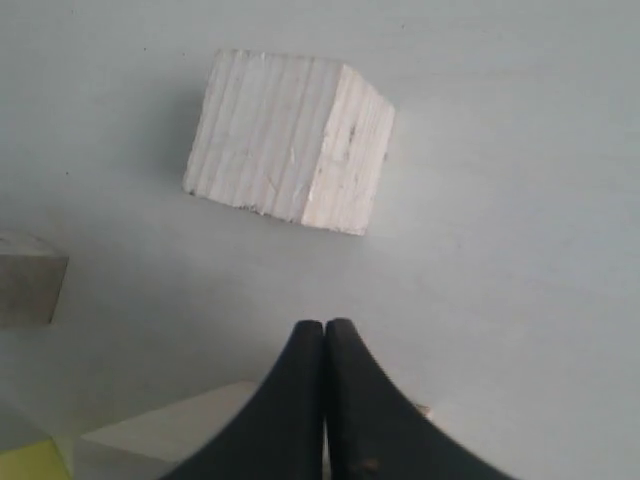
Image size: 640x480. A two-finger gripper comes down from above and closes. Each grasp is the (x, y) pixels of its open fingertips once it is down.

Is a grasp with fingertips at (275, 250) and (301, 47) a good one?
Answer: Yes

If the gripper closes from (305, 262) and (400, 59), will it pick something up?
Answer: Yes

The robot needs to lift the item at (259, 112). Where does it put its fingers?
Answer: [[284, 264], [327, 36]]

